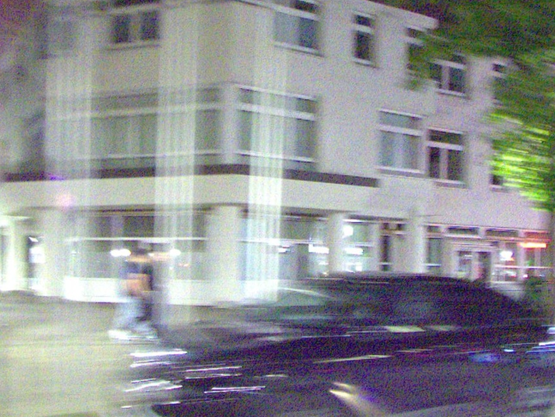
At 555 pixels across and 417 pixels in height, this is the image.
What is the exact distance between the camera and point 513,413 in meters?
5.87

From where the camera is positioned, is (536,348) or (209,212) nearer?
(536,348)

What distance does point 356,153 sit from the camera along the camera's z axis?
81.1 feet

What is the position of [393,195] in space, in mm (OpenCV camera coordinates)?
(4475, -424, 25801)

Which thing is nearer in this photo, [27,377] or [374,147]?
[27,377]

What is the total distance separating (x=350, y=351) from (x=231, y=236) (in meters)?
17.0

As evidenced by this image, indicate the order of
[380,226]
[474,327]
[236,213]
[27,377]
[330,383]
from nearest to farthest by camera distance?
[330,383], [474,327], [27,377], [236,213], [380,226]

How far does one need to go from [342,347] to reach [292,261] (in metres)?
21.3

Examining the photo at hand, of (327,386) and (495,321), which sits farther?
(495,321)

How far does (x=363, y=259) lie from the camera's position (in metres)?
27.0

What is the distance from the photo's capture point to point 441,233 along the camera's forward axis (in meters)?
29.2

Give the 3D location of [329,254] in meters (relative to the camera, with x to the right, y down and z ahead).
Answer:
(1.87, 1.65, 24.20)

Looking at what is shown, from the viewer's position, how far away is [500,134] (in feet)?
35.8

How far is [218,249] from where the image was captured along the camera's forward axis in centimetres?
2149

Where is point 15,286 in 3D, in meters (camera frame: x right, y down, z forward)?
(-12.27, 3.47, 28.58)

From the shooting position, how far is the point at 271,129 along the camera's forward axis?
779cm

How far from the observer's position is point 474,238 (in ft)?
98.0

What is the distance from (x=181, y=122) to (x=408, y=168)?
67.4 feet

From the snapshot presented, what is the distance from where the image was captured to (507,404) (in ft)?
18.9

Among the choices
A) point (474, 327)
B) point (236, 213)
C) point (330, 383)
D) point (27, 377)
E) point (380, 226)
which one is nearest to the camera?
point (330, 383)

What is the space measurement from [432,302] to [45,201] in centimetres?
1897

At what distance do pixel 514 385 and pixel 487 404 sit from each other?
1.33 feet

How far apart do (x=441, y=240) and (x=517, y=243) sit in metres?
5.18
